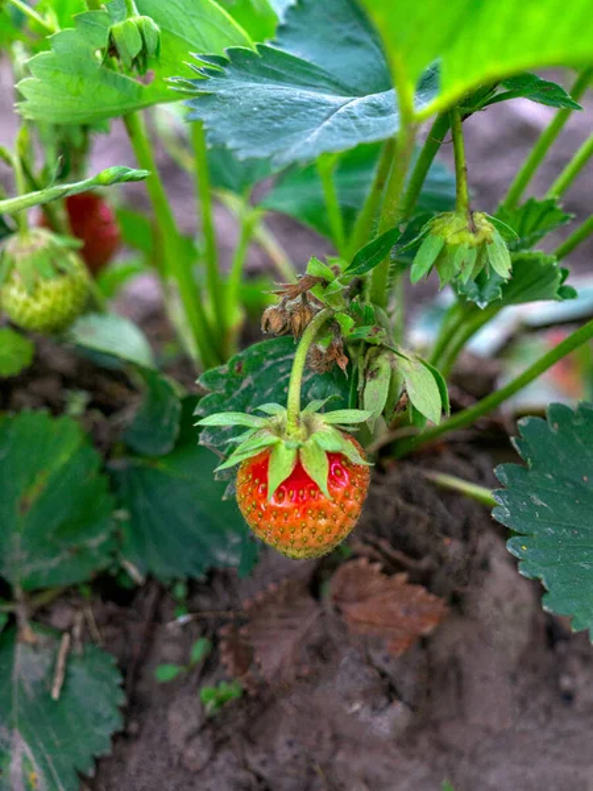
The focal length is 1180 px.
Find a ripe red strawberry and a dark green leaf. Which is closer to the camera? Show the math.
Ripe red strawberry: pixel (298, 479), depth: about 23.8 cm
Dark green leaf: pixel (349, 189), depth: about 37.1 cm
Comparison: 23.8 < 37.1
Closer: ripe red strawberry
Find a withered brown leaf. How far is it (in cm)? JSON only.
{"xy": [385, 604], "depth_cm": 29.5}
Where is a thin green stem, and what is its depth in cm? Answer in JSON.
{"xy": [171, 243], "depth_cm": 33.3}
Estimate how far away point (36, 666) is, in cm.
30.3
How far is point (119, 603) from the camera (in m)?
0.330
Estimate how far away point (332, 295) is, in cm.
24.8
